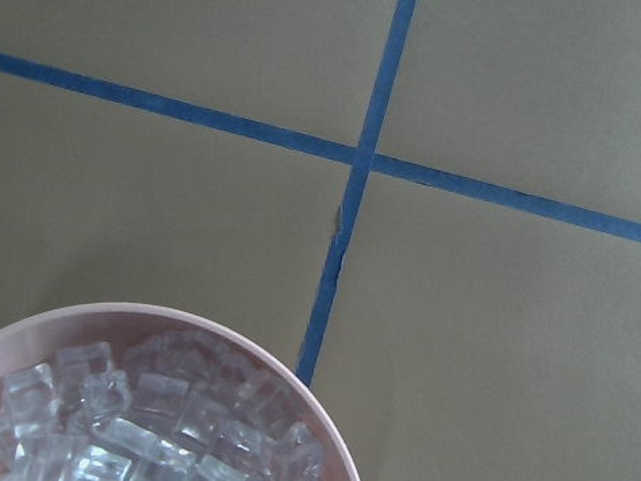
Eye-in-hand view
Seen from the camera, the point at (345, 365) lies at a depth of 13.4 in.
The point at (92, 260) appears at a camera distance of 13.8 in.
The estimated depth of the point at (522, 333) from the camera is 13.3 in.
